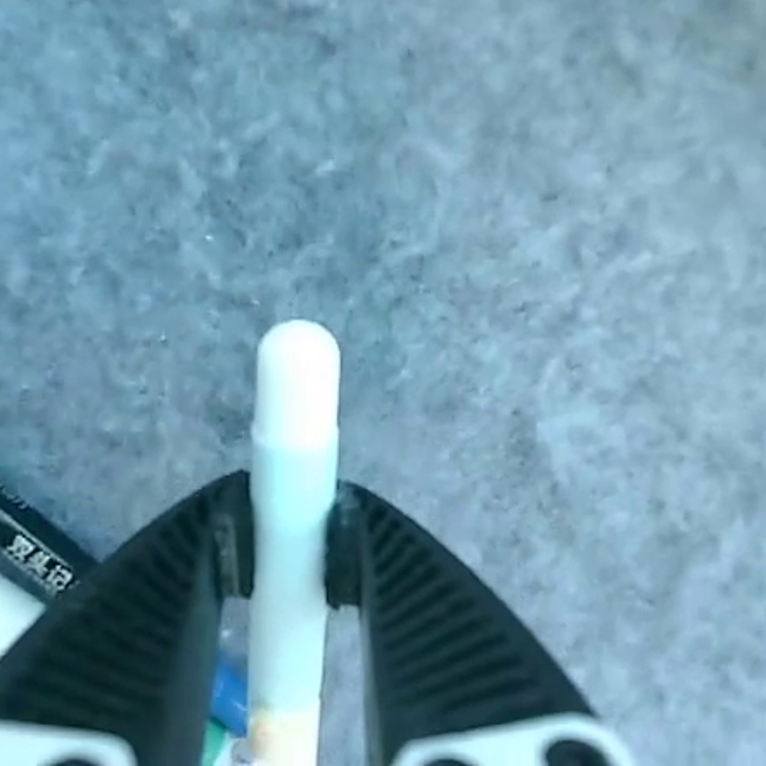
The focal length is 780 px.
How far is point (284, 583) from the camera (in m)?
0.123
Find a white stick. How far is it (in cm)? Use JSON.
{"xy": [296, 433], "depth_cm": 11.5}
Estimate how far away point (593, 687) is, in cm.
18.3
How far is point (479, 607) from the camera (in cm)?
9.7
